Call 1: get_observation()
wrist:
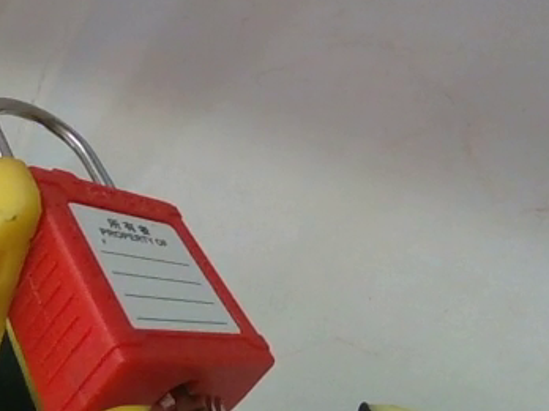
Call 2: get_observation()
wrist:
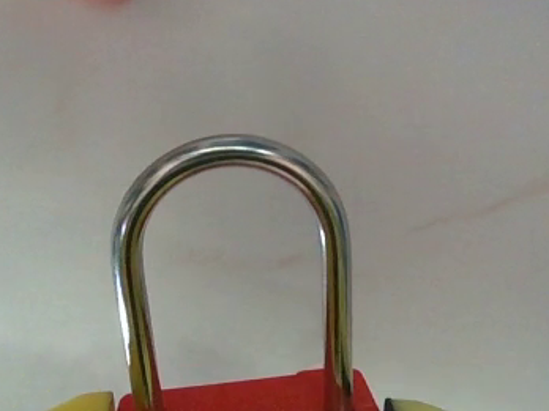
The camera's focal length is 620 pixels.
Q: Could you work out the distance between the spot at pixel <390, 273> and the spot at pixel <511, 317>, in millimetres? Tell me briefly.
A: I'd say 31 mm.
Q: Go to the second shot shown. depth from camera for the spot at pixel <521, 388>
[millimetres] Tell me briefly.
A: I'd say 152 mm.
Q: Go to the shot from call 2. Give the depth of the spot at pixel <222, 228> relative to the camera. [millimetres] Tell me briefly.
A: Depth: 142 mm.
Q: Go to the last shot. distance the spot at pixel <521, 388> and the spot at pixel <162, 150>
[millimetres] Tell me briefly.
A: Around 103 mm, point to point.
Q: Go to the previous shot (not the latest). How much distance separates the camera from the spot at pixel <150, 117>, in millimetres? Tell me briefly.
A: Maybe 387 mm.
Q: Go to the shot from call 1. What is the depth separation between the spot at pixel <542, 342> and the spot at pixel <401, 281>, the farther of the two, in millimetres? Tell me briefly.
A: Around 39 mm deeper.
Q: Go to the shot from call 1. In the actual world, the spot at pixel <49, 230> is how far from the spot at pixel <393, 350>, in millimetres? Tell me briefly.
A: Around 162 mm.
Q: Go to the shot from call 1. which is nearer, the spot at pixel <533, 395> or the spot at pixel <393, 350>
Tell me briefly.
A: That's the spot at pixel <533, 395>.
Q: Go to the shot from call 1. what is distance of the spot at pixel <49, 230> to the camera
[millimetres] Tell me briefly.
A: That's 101 mm.
